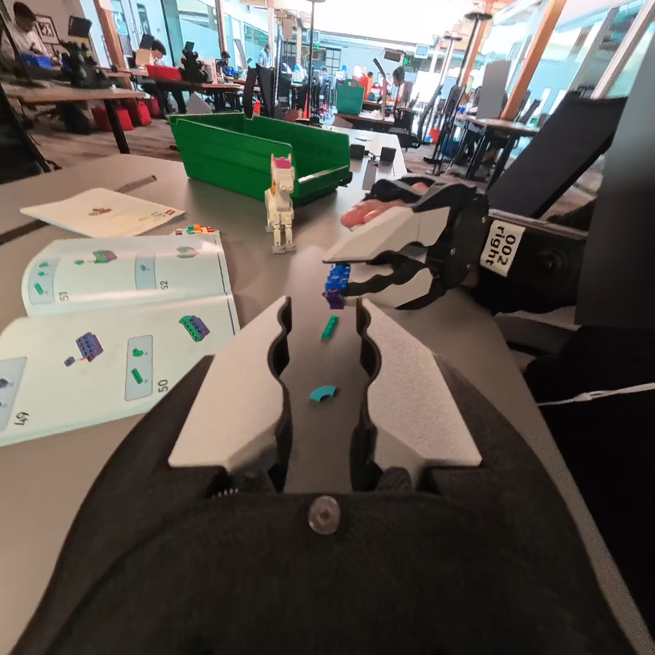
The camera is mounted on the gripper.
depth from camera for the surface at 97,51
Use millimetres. 4843 millimetres
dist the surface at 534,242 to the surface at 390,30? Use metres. 6.927 metres
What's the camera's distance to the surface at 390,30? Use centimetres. 478.5 centimetres
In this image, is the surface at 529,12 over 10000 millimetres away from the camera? nope
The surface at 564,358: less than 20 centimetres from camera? nope
